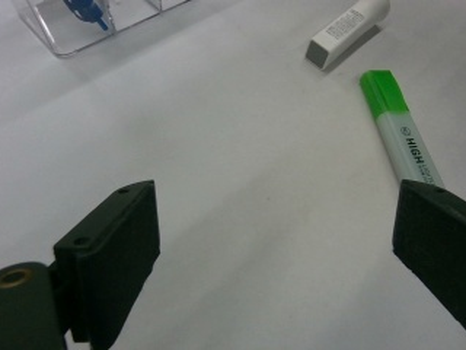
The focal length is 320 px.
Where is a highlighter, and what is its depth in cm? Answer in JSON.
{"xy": [399, 131], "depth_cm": 21.2}
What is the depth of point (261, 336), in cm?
15.8
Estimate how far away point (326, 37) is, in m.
0.23
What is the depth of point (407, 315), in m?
0.17
